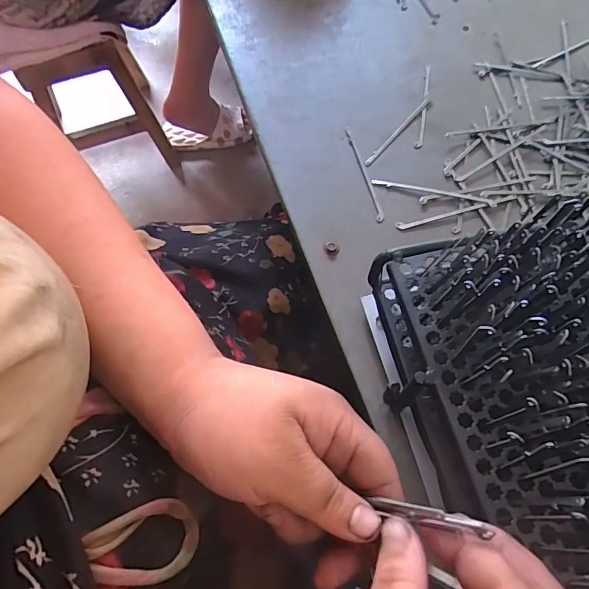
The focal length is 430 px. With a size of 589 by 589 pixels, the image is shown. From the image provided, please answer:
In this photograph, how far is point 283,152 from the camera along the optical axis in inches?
16.84

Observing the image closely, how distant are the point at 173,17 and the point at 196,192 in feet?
1.676

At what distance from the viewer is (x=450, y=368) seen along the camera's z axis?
246 millimetres

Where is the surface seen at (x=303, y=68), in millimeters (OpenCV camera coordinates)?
(10, -241, 463)

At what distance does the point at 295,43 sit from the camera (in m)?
0.476

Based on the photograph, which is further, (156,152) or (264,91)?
(156,152)

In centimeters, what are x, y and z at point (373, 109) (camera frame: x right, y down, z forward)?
(8.1, -18.8, 44.1)

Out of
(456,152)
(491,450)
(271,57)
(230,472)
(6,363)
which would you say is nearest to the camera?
(6,363)

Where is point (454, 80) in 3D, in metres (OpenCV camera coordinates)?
(0.172, -0.230, 0.463)

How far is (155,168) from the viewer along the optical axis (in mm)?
1018

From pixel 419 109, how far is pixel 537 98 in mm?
131

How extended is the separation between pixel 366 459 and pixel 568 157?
1.222ft

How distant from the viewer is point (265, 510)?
0.212 metres

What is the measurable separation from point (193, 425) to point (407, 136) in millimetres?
355

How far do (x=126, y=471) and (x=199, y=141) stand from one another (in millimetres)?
958

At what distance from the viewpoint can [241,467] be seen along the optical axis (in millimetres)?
184

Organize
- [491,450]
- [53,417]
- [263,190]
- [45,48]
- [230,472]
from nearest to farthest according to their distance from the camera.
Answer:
1. [53,417]
2. [230,472]
3. [491,450]
4. [45,48]
5. [263,190]

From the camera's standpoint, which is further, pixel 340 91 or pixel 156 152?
pixel 156 152

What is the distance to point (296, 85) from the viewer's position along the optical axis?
0.454m

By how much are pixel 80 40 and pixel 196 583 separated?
816mm

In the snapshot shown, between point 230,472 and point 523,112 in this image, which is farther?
point 523,112

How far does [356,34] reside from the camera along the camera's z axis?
0.483 metres

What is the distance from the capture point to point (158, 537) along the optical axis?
7.79 inches
